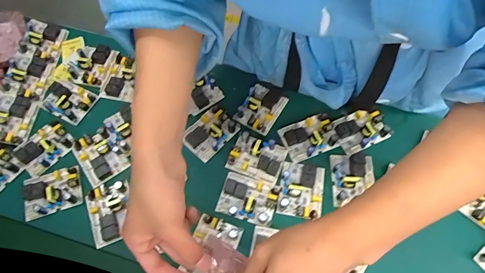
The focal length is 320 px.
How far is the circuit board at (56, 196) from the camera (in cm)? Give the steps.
Edges: (24, 202), (81, 184)
Physical size ≈ 8.7 cm
Size in the image = √((81 - 24)² + (202 - 184)²) = 60 px
Distance = focal length · physical size / size in the image = 320 · 8.7 / 60 = 46.4 cm
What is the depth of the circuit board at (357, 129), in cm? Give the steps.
Edges: (334, 140), (383, 117)
Physical size ≈ 8.5 cm
Size in the image = √((383 - 334)² + (140 - 117)²) = 54 px
Distance = focal length · physical size / size in the image = 320 · 8.5 / 54 = 50.4 cm
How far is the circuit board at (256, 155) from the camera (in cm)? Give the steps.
Edges: (232, 148), (282, 166)
Physical size ≈ 8.0 cm
Size in the image = √((282 - 232)² + (166 - 148)²) = 53 px
Distance = focal length · physical size / size in the image = 320 · 8.0 / 53 = 48.3 cm
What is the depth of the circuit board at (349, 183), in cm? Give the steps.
Edges: (336, 154), (336, 208)
Physical size ≈ 7.8 cm
Size in the image = 208 - 154 = 54 px
Distance = focal length · physical size / size in the image = 320 · 7.8 / 54 = 46.2 cm
